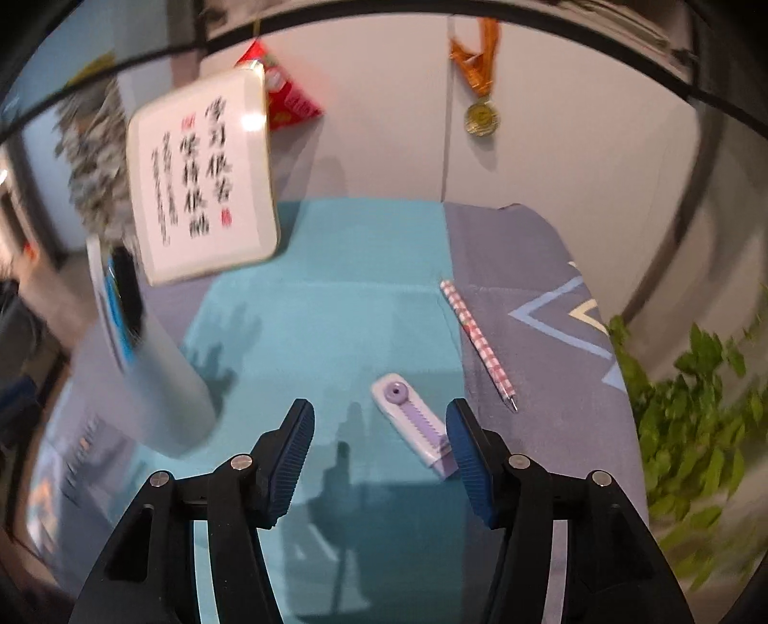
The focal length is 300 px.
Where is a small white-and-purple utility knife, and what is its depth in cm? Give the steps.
Position in the image: (414, 423)
Opposite edges: (402, 438), (432, 411)
Apparent span = sqrt((432 - 402)^2 + (438 - 411)^2) = 40 px
Actual span: about 2.5 cm
Depth = focal length * actual span / apparent span = 300 * 2.5 / 40 = 18.8 cm
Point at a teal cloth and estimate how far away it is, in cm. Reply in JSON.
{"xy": [335, 306], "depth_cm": 25.8}
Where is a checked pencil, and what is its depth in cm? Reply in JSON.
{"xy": [477, 339], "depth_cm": 22.1}
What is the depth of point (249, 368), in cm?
22.0
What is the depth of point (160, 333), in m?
0.138
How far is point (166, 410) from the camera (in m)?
0.139
